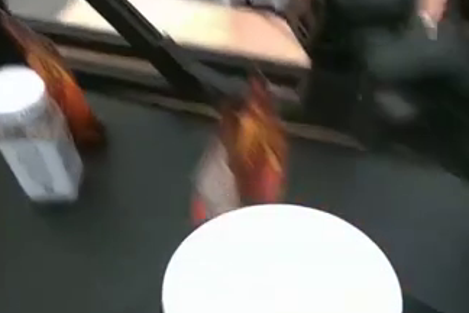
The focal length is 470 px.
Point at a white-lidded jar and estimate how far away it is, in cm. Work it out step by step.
Location: (36, 147)
Edge pixels: (3, 67), (60, 202)
Apparent size = sqrt((60 - 3)**2 + (202 - 67)**2) = 147 px
Actual size ~ 11.3 cm
Depth = focal length * actual size / apparent size = 470 * 11.3 / 147 = 36.1 cm
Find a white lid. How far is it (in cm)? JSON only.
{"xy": [12, 86], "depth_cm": 33.6}
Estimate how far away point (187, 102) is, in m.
0.473
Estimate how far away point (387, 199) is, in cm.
40.3
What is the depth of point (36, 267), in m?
0.370
